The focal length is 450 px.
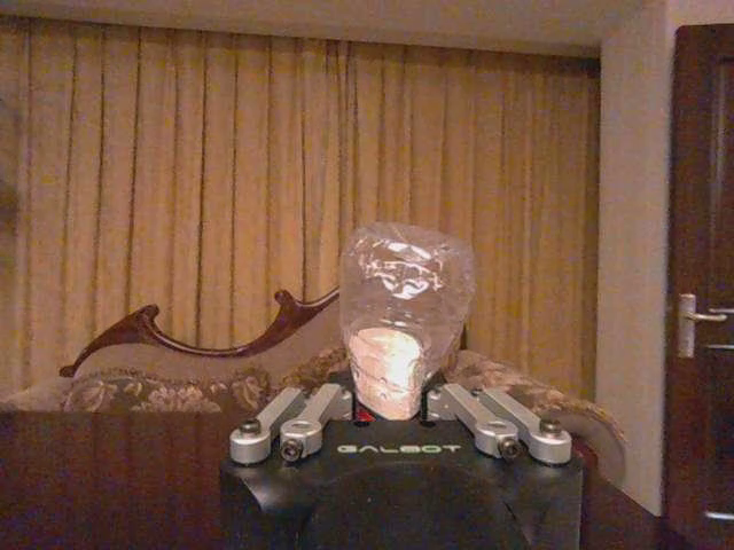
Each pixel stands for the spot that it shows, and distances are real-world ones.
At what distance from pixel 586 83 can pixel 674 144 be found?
1130mm

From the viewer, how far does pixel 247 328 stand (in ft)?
8.092

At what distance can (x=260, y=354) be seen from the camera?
190.5 cm

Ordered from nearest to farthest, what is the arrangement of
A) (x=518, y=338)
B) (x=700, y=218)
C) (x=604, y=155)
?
(x=700, y=218) < (x=604, y=155) < (x=518, y=338)

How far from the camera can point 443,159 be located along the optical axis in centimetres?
255.2

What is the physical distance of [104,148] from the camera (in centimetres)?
235.8

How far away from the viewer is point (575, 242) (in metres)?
2.621

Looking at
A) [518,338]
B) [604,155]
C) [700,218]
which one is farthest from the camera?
[518,338]

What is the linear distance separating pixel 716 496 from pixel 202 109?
2885mm

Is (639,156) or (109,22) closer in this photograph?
(639,156)

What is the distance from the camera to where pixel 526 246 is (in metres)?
2.580

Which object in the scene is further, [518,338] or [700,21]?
[518,338]

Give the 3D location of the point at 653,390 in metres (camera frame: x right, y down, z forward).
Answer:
(1.191, 0.457, 1.814)

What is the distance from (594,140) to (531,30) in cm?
78.9

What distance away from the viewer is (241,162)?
242.3cm

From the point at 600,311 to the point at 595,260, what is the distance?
57.1 cm

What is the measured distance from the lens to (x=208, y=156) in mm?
2407

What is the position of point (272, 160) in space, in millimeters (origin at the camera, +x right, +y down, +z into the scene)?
(-486, -641, 2437)

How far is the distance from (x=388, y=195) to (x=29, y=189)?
1898mm

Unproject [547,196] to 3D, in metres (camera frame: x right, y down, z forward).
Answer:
(1.084, -0.479, 2.604)

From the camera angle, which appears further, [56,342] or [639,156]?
[56,342]

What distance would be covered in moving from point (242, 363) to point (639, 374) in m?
1.685

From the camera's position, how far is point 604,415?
1148 mm
